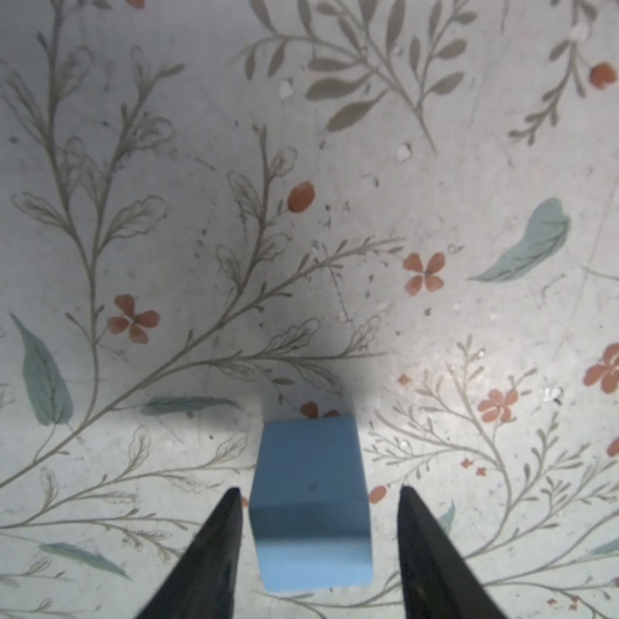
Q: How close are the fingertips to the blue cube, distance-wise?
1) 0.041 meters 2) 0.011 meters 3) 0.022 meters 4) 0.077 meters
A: 2
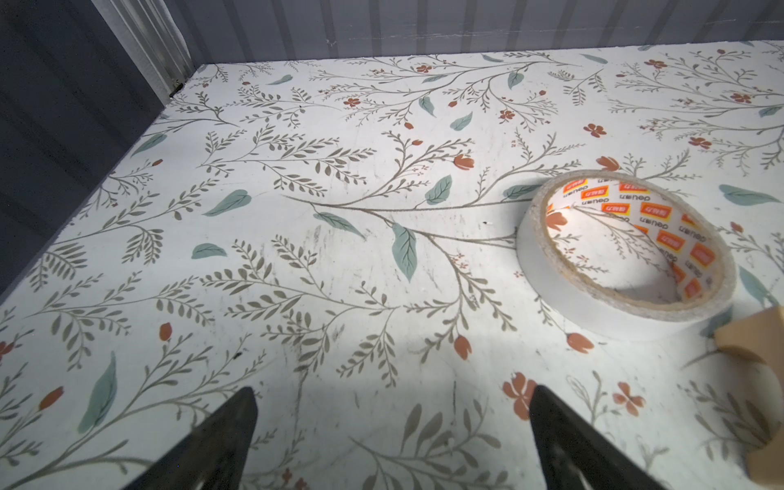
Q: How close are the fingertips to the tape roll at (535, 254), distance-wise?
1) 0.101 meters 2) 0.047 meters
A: 1
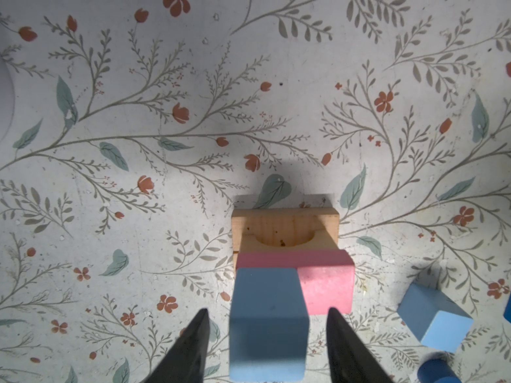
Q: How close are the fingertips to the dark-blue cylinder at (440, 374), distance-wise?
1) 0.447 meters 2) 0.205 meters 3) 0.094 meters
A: 2
